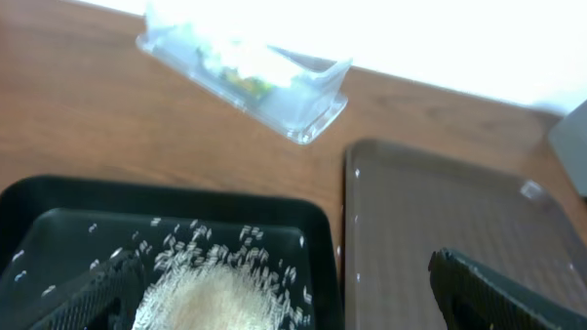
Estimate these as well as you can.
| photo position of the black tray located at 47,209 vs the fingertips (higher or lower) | Higher |
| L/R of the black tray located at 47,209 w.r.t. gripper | Left |
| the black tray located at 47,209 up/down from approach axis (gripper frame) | Down 3.7 inches |
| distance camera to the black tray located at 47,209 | 11.0 inches |
